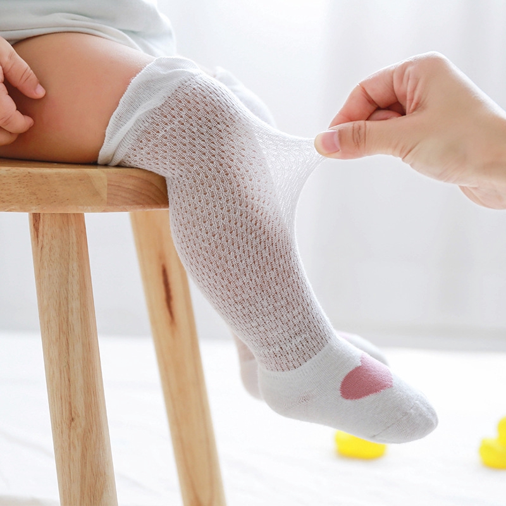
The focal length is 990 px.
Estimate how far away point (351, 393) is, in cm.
66.6
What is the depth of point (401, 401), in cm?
67.1
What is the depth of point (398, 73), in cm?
67.3
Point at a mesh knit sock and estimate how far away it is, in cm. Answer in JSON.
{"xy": [253, 248], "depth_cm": 64.1}
